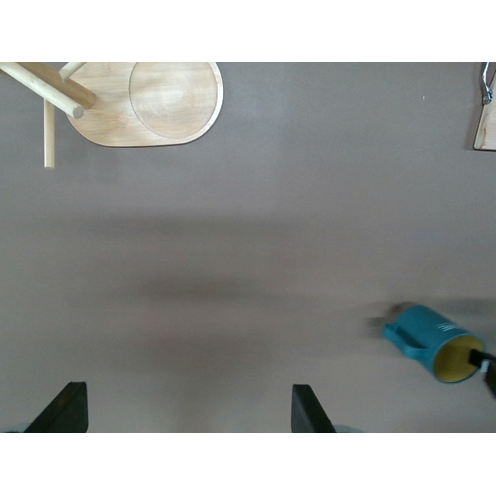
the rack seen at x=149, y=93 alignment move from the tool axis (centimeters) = left 7.7, then up 25.7
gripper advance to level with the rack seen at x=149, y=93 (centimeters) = 32.6
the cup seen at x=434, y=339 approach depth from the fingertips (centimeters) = 29.6
